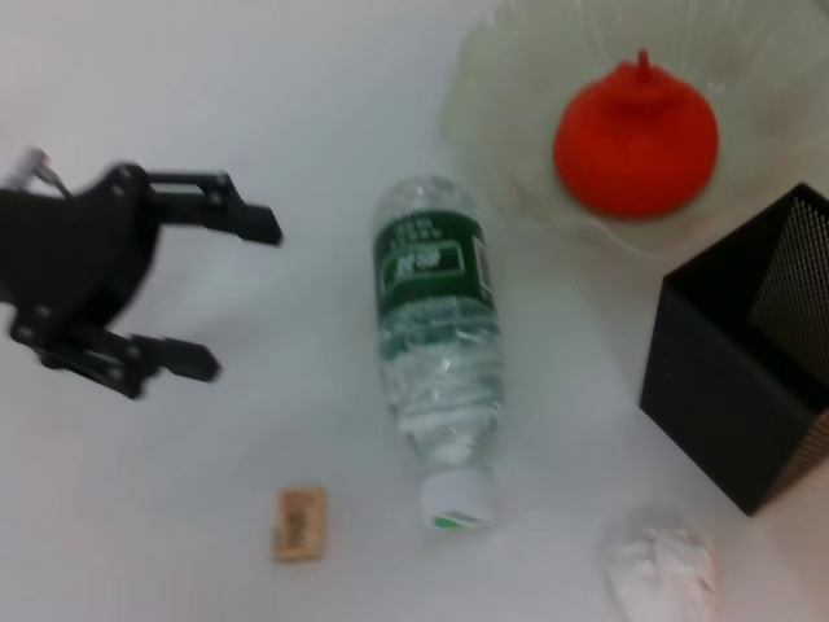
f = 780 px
As far as I can tell, the pen holder is 28.1 cm from the camera.
The actual distance between the eraser at pixel (298, 521) and the bottle at pixel (435, 337) is close to 10.9 cm.
The breadth of the bottle is about 5.8 cm.
The width of the eraser is 2.5 cm.
